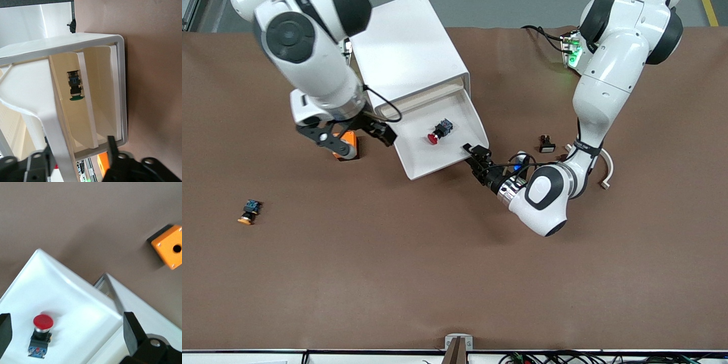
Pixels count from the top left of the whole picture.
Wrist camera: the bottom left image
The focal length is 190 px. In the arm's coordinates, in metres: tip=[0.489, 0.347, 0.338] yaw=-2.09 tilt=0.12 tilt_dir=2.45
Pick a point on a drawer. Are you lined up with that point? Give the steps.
Drawer: pixel (49, 285)
Spot straight below the gripper: (76, 239)
Offset right in the picture ≈ -0.049 m
Offset up in the picture ≈ -0.061 m
Picture right, in the arm's axes = (cos(yaw), sin(yaw)) = (cos(-2.09), sin(-2.09)) = (-0.496, -0.868)
Picture up, in the arm's axes = (-sin(yaw), cos(yaw)) = (0.868, -0.496)
Move = offset right × picture right + offset up × picture up = -0.049 × (-0.496, -0.868) + (-0.061) × (0.868, -0.496) = (-0.029, 0.073) m
Goal = tip + move = (0.489, 0.347) + (-0.029, 0.073) = (0.460, 0.420) m
Length of the move = √((-0.029)² + 0.073²) = 0.079 m
Lined up (within 0.02 m)? 0.079 ≥ 0.02, so no
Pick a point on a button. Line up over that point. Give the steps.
Button: pixel (42, 324)
Spot straight below the gripper: (76, 239)
Offset right in the picture ≈ -0.060 m
Offset up in the picture ≈ -0.122 m
Picture right, in the arm's axes = (cos(yaw), sin(yaw)) = (cos(-2.09), sin(-2.09)) = (-0.496, -0.868)
Picture up, in the arm's axes = (-sin(yaw), cos(yaw)) = (0.868, -0.496)
Move = offset right × picture right + offset up × picture up = -0.060 × (-0.496, -0.868) + (-0.122) × (0.868, -0.496) = (-0.076, 0.113) m
Goal = tip + move = (0.489, 0.347) + (-0.076, 0.113) = (0.413, 0.460) m
Length of the move = √((-0.076)² + 0.113²) = 0.136 m
Lined up before moving (within 0.02 m)? 0.136 ≥ 0.02, so no
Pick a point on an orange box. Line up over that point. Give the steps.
Orange box: pixel (174, 248)
Spot straight below the gripper: (76, 239)
Offset right in the picture ≈ 0.230 m
Offset up in the picture ≈ -0.012 m
Picture right, in the arm's axes = (cos(yaw), sin(yaw)) = (cos(-2.09), sin(-2.09)) = (-0.496, -0.868)
Picture up, in the arm's axes = (-sin(yaw), cos(yaw)) = (0.868, -0.496)
Move = offset right × picture right + offset up × picture up = 0.230 × (-0.496, -0.868) + (-0.012) × (0.868, -0.496) = (-0.124, -0.194) m
Goal = tip + move = (0.489, 0.347) + (-0.124, -0.194) = (0.365, 0.153) m
Length of the move = √((-0.124)² + (-0.194)²) = 0.230 m
Lined up before moving (within 0.02 m)? 0.230 ≥ 0.02, so no
